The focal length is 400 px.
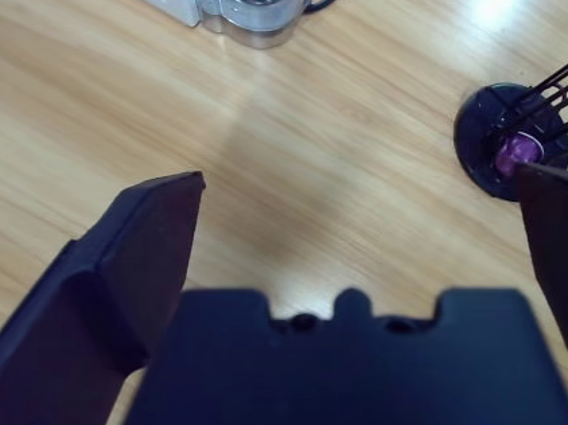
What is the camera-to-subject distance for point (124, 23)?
334mm

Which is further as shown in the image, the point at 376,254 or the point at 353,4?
the point at 353,4

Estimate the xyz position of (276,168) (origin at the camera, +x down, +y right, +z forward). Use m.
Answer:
(-0.035, -0.006, 0.323)

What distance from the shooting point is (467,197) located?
327 mm

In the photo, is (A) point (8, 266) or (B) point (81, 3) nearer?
(A) point (8, 266)

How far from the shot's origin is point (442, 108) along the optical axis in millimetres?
338

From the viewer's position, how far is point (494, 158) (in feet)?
1.028

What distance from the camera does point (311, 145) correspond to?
327 millimetres

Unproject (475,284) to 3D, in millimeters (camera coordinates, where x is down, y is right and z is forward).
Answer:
(63, 165, 328)

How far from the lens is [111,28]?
33.3 cm

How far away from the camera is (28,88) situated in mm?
322

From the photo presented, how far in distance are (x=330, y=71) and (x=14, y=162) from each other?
24.4cm

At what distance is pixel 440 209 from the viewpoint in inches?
12.77

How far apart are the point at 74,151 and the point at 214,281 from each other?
0.139m

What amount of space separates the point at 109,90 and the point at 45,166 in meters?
0.071

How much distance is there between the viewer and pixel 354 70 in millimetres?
339

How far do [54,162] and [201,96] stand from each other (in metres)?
0.113

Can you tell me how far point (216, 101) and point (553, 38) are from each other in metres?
0.333

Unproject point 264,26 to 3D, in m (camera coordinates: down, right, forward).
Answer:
(-0.143, -0.015, 0.308)

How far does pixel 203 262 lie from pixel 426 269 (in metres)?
0.174

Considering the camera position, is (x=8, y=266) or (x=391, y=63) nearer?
(x=8, y=266)
